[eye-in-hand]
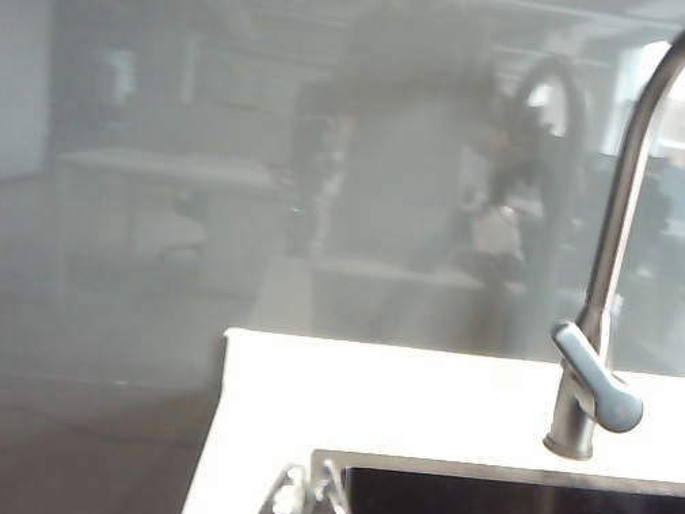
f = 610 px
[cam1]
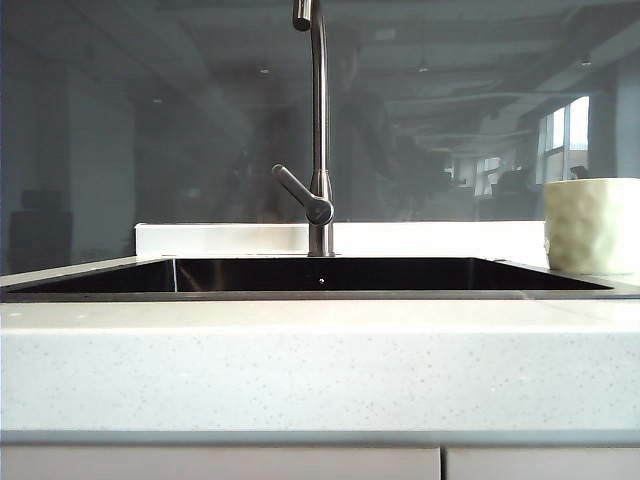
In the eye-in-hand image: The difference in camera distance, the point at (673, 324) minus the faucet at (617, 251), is 0.116 m.
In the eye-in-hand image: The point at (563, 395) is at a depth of 0.573 m.
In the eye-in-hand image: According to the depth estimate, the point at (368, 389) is 0.643 m from the camera.
